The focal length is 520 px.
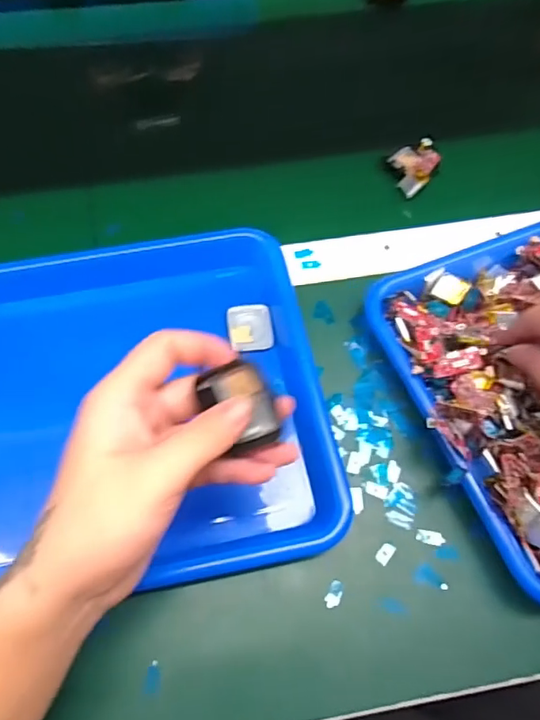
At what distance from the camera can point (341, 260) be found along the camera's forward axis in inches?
17.20

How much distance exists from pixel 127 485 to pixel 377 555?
20.1 cm

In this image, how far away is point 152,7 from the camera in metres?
0.65

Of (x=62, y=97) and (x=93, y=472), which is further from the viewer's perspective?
(x=62, y=97)

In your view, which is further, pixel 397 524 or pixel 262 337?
pixel 262 337

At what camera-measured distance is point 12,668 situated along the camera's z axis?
0.20 metres

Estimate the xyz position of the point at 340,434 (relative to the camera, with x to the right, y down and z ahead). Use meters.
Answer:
(0.050, 0.055, 0.374)

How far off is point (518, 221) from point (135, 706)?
0.46m

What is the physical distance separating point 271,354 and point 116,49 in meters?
0.67

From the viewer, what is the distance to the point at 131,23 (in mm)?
658

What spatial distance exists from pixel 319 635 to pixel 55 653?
0.17 metres

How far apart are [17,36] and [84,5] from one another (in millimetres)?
87

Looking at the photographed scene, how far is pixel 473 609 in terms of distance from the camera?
331 millimetres

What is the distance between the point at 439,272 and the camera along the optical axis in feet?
1.32

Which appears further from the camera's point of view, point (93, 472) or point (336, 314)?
point (336, 314)

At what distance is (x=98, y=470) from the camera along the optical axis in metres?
0.21

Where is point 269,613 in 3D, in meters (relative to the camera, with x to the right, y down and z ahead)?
(-0.001, 0.164, 0.323)

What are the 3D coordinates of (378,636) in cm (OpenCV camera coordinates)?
(6.8, 17.5, 32.0)

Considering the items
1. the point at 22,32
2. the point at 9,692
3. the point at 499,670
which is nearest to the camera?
the point at 9,692

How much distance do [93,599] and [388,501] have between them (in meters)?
0.21

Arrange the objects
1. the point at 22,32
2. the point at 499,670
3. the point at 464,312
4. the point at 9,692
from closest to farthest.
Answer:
the point at 9,692, the point at 499,670, the point at 464,312, the point at 22,32

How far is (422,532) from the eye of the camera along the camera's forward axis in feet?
1.14

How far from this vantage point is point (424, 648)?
0.32m
